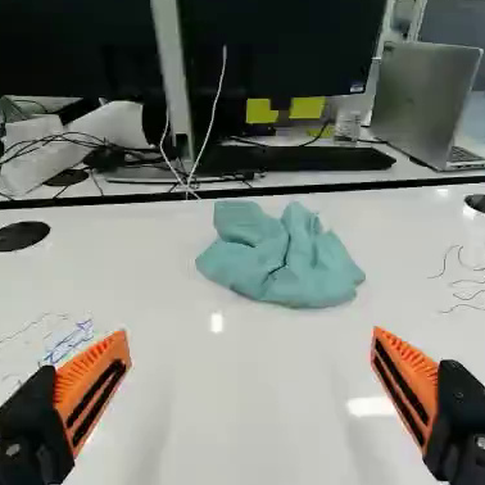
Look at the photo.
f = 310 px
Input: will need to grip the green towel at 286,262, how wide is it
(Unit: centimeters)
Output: The width across the green towel at 286,262 works out to 20.9 cm.
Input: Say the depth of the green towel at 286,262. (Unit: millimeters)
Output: From where the picture was taken, the green towel at 286,262 is about 389 mm away.
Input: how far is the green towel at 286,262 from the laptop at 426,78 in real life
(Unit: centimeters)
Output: Going straight from the laptop at 426,78 to the green towel at 286,262 covers 57.6 cm.
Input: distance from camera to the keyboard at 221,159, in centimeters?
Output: Relative to the camera, the keyboard at 221,159 sits at a depth of 65.7 cm.
